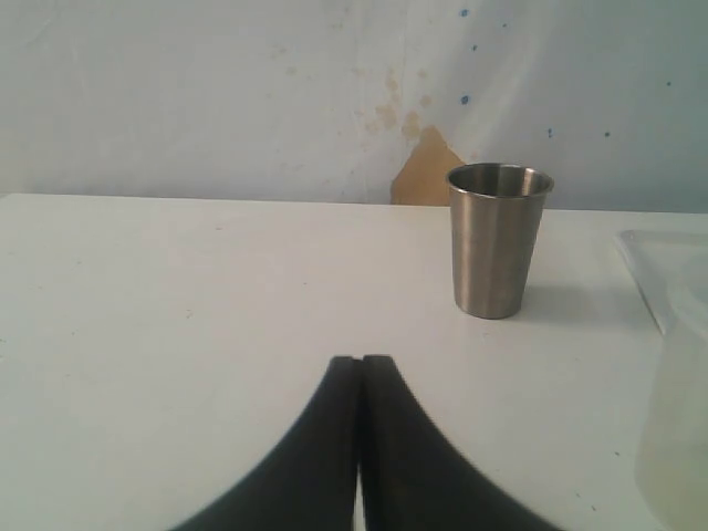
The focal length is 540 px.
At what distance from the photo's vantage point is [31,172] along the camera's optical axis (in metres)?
0.781

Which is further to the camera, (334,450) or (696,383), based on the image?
(696,383)

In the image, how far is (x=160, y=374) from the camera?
41.3cm

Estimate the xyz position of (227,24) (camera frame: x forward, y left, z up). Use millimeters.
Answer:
(672, 153, 265)

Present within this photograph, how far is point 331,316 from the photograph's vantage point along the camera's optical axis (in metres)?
0.482

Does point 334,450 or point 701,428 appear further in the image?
point 701,428

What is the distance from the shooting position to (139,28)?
26.82 inches

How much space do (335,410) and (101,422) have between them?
13.31 inches

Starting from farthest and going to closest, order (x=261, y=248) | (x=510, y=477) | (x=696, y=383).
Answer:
(x=261, y=248)
(x=510, y=477)
(x=696, y=383)

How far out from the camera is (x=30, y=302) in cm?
50.3

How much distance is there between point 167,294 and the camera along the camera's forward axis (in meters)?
0.516

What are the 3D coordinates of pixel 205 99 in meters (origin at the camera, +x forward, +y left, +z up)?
(0.715, 0.192, 0.186)

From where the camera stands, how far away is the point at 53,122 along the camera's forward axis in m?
0.745

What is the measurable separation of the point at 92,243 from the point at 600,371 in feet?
1.730

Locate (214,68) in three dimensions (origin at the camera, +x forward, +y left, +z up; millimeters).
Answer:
(696, 175, 220)

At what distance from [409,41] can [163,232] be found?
37.5 cm

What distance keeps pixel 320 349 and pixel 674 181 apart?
546mm

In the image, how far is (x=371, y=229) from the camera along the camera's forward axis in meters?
0.653

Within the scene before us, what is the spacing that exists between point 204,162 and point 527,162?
436mm

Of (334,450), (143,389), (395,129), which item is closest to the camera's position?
(334,450)

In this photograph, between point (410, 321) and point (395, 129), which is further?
point (395, 129)

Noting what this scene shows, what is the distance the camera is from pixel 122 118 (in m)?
0.735

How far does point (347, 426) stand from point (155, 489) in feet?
0.939
